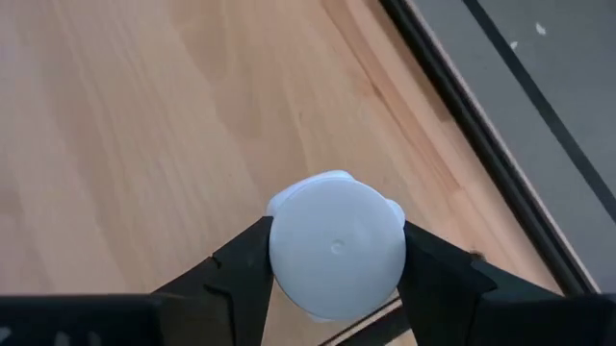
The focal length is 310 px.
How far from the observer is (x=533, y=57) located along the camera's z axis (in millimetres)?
1405

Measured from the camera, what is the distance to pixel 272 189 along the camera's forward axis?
0.595ft

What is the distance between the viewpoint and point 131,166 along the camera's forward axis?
0.17 metres

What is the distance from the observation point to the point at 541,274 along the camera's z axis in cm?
34.4

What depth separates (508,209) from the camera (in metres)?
0.35

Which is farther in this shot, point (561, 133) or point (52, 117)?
point (561, 133)

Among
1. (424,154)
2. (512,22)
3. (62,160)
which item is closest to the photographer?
(62,160)

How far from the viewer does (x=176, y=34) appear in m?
0.19

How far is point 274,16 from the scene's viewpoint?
20.3 cm

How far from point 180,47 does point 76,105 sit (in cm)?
6.8

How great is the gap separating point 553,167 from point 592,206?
217 millimetres

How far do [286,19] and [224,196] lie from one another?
0.397ft

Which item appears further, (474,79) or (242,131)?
(474,79)

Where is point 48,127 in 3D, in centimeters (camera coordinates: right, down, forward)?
(-14.5, -2.7, 17.5)

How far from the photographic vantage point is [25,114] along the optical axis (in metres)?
0.17

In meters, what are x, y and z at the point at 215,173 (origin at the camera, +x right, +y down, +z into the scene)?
(-0.052, -0.001, 0.180)

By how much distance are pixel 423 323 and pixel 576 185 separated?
1.64m
